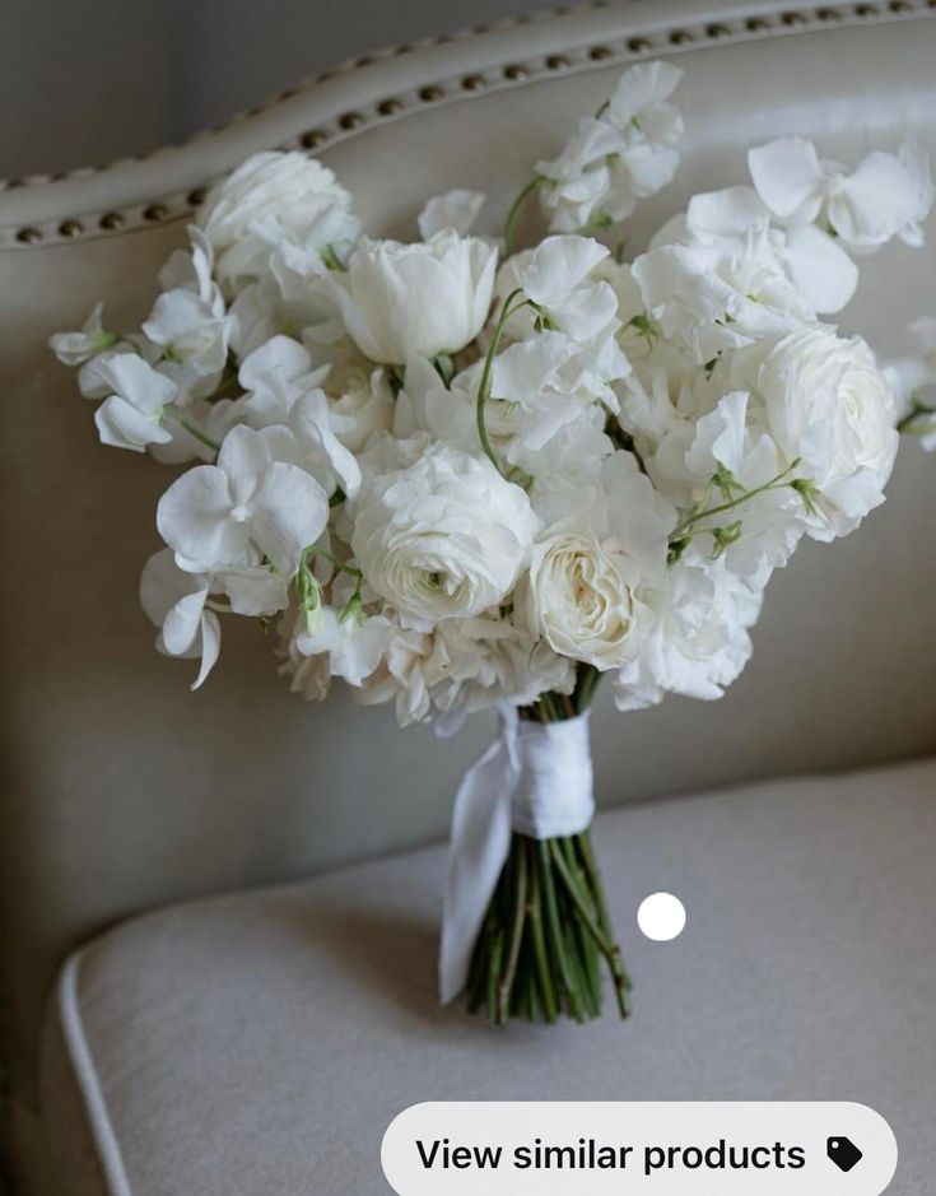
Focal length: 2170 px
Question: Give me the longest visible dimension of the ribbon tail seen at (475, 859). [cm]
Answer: approx. 12.6 centimeters

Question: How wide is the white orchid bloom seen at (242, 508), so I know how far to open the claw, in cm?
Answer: approx. 6.5 centimeters

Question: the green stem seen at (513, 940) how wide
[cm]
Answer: approx. 0.5 centimeters

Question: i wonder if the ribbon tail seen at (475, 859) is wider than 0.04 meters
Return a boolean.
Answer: false

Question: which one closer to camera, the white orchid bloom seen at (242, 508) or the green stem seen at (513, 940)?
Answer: the white orchid bloom

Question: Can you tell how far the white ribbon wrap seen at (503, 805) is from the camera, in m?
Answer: approx. 0.985 meters

